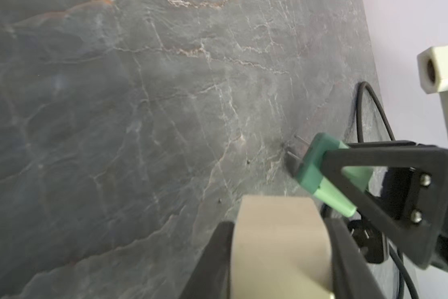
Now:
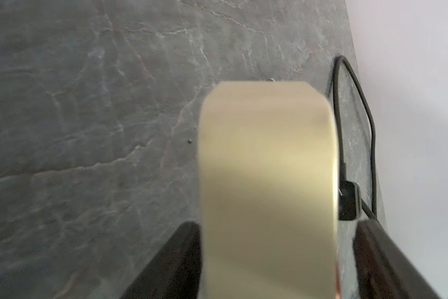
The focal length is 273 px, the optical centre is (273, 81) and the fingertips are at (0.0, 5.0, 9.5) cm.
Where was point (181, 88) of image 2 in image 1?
[212, 147]
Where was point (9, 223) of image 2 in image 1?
out of view
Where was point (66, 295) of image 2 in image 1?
out of view
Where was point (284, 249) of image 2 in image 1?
out of view
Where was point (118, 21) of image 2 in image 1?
[153, 90]
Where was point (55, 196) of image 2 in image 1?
[97, 281]
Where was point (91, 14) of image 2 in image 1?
[129, 88]
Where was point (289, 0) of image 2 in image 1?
[313, 33]
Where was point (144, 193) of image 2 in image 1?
[178, 263]
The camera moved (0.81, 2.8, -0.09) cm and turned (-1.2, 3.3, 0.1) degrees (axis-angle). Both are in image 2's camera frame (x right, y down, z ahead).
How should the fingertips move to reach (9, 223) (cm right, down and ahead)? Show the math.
Match in image 1: out of view, so can't triangulate
Depth ~ 8.7 cm
Right of the camera ~ -8.4 cm
Down from the camera ~ 4.2 cm
Offset = (right, down, depth) - fingertips = (-8.4, 4.2, 8.7) - (0.0, 5.0, 9.5) = (-8.4, -0.8, -0.8) cm
Would the fingertips close on that exact spot? no
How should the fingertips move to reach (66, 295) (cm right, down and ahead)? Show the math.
Match in image 1: out of view, so can't triangulate
Depth ~ 9.6 cm
Right of the camera ~ -7.3 cm
Down from the camera ~ 7.0 cm
Offset = (right, down, depth) - fingertips = (-7.3, 7.0, 9.6) - (0.0, 5.0, 9.5) = (-7.3, 2.0, 0.1) cm
Would the fingertips close on that exact spot? no
